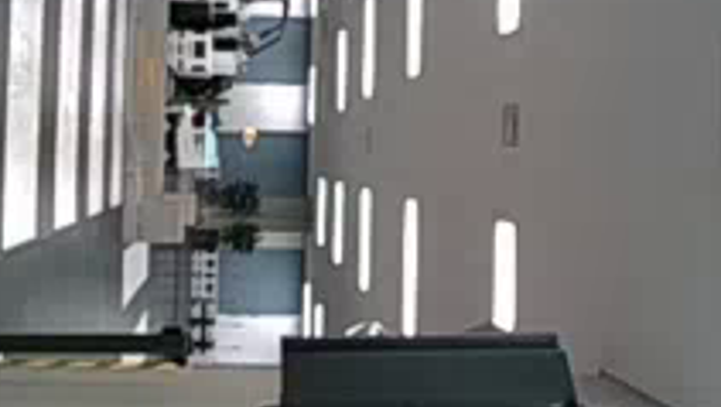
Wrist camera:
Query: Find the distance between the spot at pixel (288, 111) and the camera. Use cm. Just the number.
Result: 1195.5
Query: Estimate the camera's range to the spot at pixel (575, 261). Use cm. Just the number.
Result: 384.0
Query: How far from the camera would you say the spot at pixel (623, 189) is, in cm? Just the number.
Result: 339.3
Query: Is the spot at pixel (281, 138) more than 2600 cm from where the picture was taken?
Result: No
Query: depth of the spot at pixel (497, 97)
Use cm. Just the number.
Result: 496.7
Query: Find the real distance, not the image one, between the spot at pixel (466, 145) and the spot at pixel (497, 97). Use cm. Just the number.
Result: 68.6
